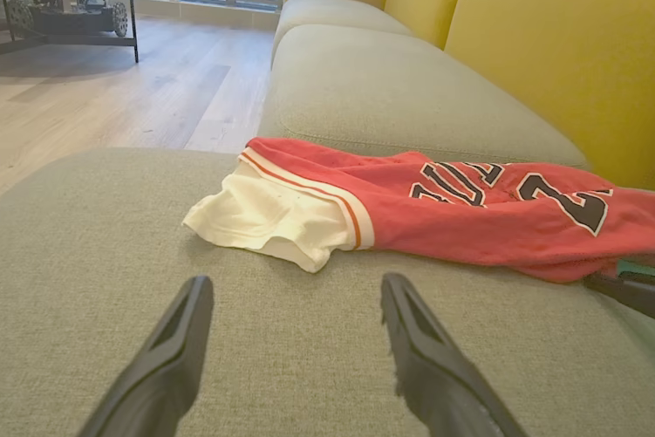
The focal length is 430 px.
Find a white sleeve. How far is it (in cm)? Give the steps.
Pixel: (264, 217)
Edge pixels: (212, 195), (333, 248)
Size in the image = √((333 - 212)² + (248 - 195)²) = 132 px
Real size ≈ 10.0 cm
Distance from the camera = focal length × real size / size in the image = 430 × 10.0 / 132 = 32.6 cm
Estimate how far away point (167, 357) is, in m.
0.08
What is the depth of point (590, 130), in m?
0.76
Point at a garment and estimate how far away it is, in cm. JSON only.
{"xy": [535, 217], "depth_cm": 31.0}
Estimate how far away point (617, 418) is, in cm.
22.6
